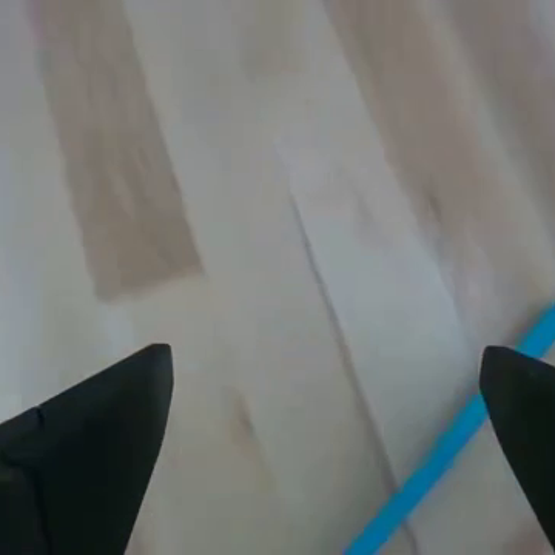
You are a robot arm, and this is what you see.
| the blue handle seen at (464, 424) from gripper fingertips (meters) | 0.10 |
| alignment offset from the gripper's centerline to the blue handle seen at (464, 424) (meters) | right 0.06, down 0.06 |
